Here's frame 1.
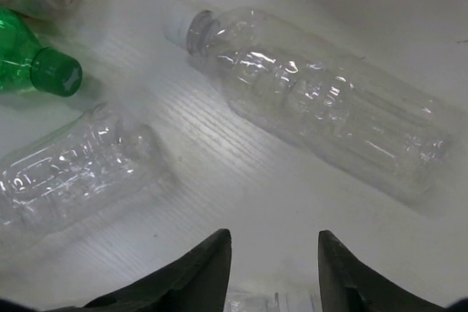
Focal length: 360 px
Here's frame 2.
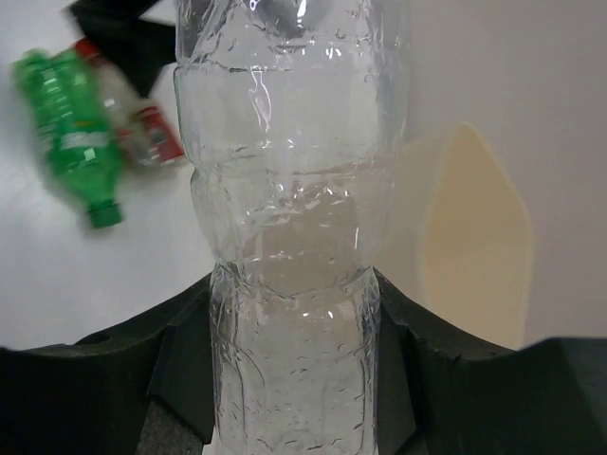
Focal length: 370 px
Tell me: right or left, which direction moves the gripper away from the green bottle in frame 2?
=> right
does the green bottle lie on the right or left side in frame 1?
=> left
